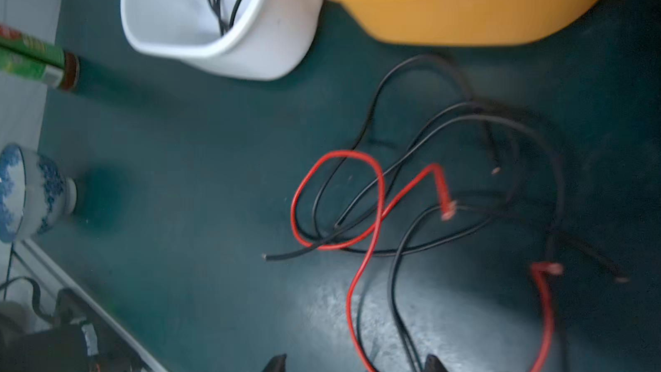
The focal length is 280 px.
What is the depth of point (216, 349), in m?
0.254
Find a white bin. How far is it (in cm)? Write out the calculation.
Location: (169, 22)
Opposite edges: (123, 25), (316, 25)
Apparent size = 316 − 123 = 193 px
True size ≈ 15.5 cm
Distance from the camera = focal length × true size / apparent size = 280 × 15.5 / 193 = 22.5 cm
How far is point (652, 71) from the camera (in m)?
0.130
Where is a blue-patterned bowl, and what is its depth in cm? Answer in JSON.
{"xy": [34, 194], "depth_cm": 33.1}
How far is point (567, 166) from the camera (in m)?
0.144
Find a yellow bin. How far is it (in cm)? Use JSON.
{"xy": [452, 8], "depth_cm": 12.8}
